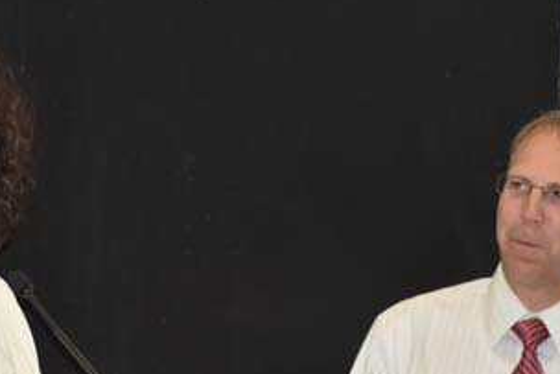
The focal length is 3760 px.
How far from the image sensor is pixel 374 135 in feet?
25.0

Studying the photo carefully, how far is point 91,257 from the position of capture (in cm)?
713

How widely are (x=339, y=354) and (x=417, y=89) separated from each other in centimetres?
58

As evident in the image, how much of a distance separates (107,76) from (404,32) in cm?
77

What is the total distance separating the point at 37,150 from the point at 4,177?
46.2 inches

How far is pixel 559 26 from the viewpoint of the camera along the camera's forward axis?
25.9 ft

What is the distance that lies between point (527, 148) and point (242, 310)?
2.48 feet

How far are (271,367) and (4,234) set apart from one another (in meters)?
1.48

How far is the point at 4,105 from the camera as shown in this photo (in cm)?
578

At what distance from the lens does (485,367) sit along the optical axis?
6.80m

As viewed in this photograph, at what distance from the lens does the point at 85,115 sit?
23.5ft

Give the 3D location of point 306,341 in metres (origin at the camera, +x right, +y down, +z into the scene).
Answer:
(0.05, 0.31, 7.48)

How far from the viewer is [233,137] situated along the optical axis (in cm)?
740

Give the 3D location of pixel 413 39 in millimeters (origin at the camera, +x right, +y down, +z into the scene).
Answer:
(273, -301, 7705)

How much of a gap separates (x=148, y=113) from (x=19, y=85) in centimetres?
34

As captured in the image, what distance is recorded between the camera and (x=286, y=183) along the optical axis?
24.5ft

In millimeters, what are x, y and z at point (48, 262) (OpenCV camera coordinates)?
(-434, 142, 7058)

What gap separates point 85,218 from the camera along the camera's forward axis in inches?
281
